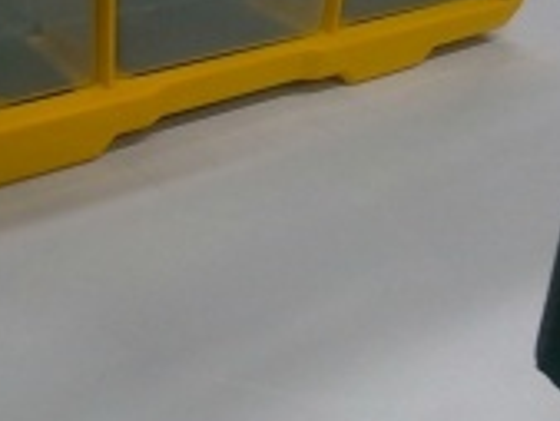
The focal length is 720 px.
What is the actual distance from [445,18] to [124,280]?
0.802ft

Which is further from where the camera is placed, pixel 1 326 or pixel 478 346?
pixel 478 346

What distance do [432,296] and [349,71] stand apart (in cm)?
15.4

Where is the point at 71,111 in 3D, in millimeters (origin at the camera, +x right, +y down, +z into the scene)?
(-79, -38, 262)

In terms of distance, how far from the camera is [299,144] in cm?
31.2

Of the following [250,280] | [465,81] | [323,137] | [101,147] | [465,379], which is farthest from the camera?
[465,81]

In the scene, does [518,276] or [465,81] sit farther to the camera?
[465,81]

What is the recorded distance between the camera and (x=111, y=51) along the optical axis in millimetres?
270

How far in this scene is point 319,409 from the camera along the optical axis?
7.65 inches

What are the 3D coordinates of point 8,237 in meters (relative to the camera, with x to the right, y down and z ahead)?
(-0.091, 0.009, 0.231)

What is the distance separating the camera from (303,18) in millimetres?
339

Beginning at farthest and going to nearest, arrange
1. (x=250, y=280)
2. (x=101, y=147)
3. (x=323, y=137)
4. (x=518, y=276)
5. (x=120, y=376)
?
1. (x=323, y=137)
2. (x=101, y=147)
3. (x=518, y=276)
4. (x=250, y=280)
5. (x=120, y=376)

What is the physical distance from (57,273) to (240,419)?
76 millimetres

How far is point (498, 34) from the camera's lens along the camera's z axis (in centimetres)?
45.3

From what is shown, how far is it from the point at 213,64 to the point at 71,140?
7.5 cm

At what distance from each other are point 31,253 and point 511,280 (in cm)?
15.6

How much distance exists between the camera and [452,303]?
239mm

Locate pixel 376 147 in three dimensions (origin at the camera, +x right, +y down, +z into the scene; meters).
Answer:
(0.038, -0.027, 0.319)

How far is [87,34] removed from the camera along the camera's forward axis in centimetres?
26.5

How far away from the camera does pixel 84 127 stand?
10.53 inches

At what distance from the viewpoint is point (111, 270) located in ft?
0.740

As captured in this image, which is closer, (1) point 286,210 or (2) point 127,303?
(2) point 127,303
